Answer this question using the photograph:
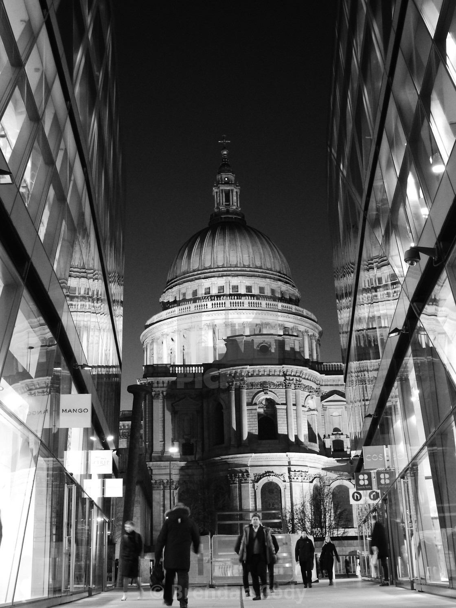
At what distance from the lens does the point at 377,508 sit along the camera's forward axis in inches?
1053

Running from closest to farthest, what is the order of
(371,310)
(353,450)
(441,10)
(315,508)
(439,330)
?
1. (441,10)
2. (439,330)
3. (371,310)
4. (353,450)
5. (315,508)

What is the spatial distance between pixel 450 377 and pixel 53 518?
8.74m

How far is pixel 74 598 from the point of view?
18125 mm

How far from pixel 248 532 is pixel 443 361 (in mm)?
5319

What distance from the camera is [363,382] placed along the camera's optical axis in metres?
31.7

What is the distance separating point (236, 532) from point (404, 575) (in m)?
55.1

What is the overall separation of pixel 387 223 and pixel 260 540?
8.81 m

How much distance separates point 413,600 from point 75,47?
1430 cm

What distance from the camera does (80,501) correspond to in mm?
21062

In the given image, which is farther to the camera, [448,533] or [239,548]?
[239,548]

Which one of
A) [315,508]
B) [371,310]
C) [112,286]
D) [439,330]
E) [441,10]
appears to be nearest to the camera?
[441,10]

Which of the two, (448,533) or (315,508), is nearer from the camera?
(448,533)

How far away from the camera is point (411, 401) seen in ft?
62.0

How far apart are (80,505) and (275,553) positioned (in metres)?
7.02

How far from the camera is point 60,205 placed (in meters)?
17.2

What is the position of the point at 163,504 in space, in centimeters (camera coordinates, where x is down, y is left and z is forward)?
(2064, 665, 7788)

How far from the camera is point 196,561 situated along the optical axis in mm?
28453

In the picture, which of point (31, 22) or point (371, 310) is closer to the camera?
point (31, 22)

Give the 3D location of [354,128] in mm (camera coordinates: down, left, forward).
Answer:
(-5460, -3946, 23516)

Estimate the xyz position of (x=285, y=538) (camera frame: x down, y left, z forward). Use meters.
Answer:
(8.96, -2.18, 28.86)

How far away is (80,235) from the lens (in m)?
20.8

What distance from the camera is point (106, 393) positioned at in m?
31.6
